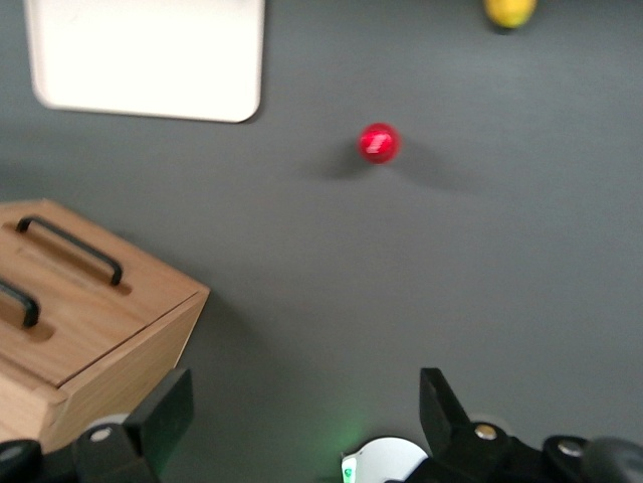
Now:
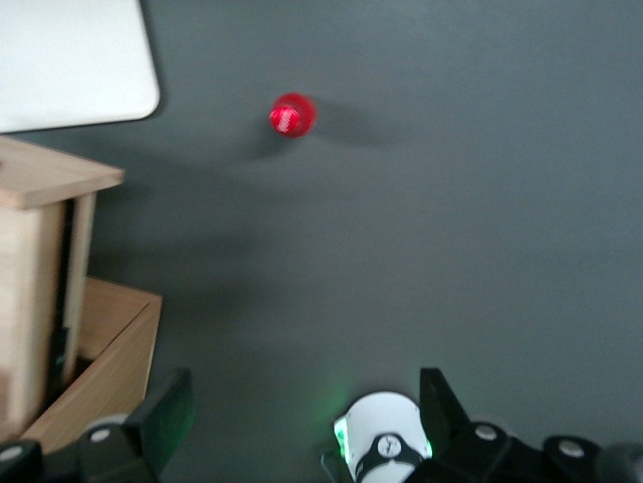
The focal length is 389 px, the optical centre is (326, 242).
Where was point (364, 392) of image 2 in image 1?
[379, 434]
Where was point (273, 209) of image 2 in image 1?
[335, 229]
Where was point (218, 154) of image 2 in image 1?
[297, 167]
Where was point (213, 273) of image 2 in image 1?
[263, 277]
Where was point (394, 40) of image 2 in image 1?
[483, 96]
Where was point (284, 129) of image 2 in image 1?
[374, 151]
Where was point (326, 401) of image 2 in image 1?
[340, 433]
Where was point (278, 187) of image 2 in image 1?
[345, 209]
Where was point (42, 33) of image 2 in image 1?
[173, 35]
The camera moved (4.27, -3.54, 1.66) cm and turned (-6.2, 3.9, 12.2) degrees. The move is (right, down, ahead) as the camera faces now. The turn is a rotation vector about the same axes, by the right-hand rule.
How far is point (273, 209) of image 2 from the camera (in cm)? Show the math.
Same point in image 1: (335, 229)
Lens distortion: small
Corrected for the turn = (335, 229) rotated by (6.2, -3.9, -12.2) degrees = (301, 188)
Disparity in x = 301 - 273 = 28 px
Pixels from centre = 301 - 326 = -25 px
Depth = (focal length × move right - pixels from centre × move ahead) / disparity = (389 × 4.27 - (-25) × 1.66) / 28 = (1661.03 - (-41.5)) / 28 = 1702.53 / 28 = 60.8 cm
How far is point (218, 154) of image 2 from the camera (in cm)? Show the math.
Same point in image 1: (297, 167)
Lens distortion: small
Corrected for the turn = (297, 167) rotated by (6.2, -3.9, -12.2) degrees = (249, 133)
Disparity in x = 249 - 218 = 31 px
Pixels from centre = 249 - 326 = -77 px
Depth = (focal length × move right - pixels from centre × move ahead) / disparity = (389 × 4.27 - (-77) × 1.66) / 31 = (1661.03 - (-127.82)) / 31 = 1788.85 / 31 = 57.7 cm
